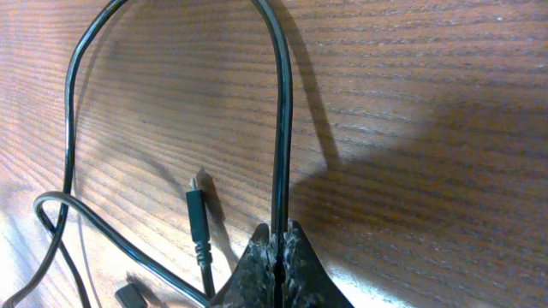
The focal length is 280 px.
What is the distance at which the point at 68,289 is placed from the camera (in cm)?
21.6

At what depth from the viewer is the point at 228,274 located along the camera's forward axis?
0.123 m

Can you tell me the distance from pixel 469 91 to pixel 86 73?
19.8 centimetres

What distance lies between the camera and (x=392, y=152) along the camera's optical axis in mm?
83

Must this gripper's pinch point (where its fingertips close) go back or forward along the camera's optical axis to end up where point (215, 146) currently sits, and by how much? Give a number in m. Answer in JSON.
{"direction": "forward", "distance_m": 0.026}

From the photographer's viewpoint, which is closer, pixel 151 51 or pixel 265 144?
pixel 265 144

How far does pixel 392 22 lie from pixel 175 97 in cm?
9.6

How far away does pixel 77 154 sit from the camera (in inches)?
7.40

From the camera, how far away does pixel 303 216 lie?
10.1 cm

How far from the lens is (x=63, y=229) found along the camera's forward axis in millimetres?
207

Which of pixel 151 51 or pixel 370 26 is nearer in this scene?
pixel 370 26

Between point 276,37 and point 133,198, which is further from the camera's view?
point 133,198

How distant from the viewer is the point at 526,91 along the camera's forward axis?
0.217ft

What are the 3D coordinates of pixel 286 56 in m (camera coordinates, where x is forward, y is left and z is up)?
(0.094, -0.005, 0.033)

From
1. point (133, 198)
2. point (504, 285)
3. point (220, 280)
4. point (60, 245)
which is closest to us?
point (504, 285)

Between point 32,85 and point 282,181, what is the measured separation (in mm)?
242

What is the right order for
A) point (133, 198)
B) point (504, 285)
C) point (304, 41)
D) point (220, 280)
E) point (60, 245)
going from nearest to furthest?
point (504, 285)
point (304, 41)
point (220, 280)
point (133, 198)
point (60, 245)

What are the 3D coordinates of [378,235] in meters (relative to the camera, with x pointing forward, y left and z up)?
(0.087, -0.034, -0.026)

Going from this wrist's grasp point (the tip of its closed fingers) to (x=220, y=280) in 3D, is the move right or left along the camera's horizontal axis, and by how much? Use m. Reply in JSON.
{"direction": "left", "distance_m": 0.023}

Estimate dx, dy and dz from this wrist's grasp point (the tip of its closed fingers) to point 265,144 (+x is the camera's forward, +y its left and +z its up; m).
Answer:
(0.012, 0.002, 0.038)

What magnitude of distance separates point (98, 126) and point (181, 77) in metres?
0.080

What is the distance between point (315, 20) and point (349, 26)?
1.2cm

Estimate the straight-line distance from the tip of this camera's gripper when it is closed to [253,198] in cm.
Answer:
2.5

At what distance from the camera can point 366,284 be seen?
0.091m

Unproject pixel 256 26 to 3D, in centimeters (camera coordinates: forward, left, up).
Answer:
(10.4, 0.6, 4.8)

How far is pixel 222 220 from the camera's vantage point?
12.2 centimetres

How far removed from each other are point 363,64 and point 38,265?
12.34 inches
